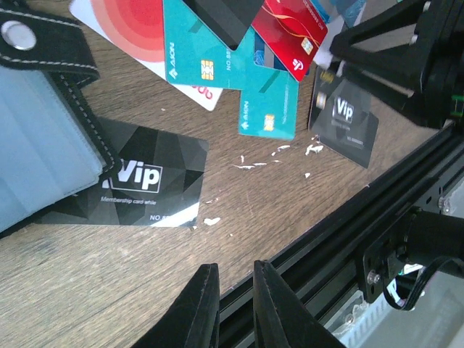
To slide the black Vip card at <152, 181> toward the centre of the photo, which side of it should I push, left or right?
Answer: Left
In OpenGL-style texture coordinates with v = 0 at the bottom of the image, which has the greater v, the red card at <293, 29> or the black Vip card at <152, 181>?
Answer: The red card
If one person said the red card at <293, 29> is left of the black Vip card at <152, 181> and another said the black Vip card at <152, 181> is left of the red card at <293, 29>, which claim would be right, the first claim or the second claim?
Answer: The second claim
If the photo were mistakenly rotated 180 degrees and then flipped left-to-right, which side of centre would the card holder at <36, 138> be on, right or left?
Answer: Left
